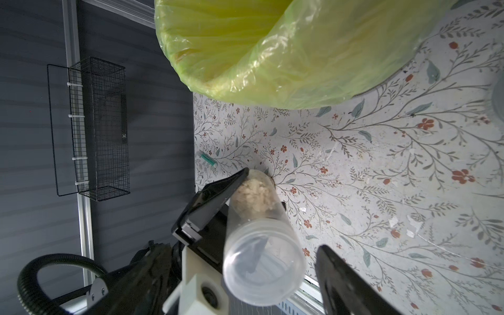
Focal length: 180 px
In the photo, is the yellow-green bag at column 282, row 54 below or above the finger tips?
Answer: above
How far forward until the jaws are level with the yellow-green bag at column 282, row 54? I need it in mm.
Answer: 45 millimeters
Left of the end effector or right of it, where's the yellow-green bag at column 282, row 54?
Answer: right
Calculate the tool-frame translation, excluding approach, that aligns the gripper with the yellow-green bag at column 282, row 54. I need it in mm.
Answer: right 20 millimeters, then up 91 millimeters
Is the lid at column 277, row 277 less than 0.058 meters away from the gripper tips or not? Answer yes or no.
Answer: yes
